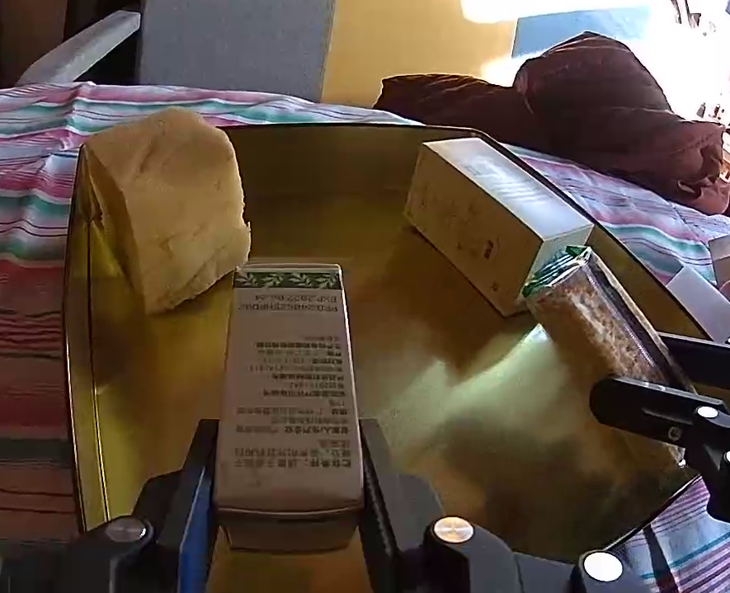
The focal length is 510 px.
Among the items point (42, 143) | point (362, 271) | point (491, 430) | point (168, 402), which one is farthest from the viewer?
point (42, 143)

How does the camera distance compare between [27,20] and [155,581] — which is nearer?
[155,581]

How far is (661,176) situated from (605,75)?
0.458ft

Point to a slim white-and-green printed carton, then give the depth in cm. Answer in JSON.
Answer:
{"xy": [289, 383], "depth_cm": 11.1}

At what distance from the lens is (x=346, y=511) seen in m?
0.10

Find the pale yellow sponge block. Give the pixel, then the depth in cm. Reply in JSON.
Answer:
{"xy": [171, 208], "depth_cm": 19.0}

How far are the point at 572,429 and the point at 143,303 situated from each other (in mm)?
203

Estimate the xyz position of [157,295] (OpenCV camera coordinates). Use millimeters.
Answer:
(-90, 0, 209)

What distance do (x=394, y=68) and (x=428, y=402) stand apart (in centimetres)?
88.7

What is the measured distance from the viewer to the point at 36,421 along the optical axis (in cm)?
16.7

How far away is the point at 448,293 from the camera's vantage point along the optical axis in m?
0.27

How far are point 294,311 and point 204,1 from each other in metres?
0.94

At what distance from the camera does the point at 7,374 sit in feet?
0.58

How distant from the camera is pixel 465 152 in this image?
11.01 inches

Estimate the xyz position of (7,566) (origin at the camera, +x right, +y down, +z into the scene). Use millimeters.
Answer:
(-57, 45, 59)

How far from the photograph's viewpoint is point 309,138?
0.30 meters

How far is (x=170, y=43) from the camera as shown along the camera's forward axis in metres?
0.85

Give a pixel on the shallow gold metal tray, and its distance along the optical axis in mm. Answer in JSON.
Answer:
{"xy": [464, 383], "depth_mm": 226}

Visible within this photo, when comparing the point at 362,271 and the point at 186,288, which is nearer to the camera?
the point at 186,288

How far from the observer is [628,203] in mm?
487
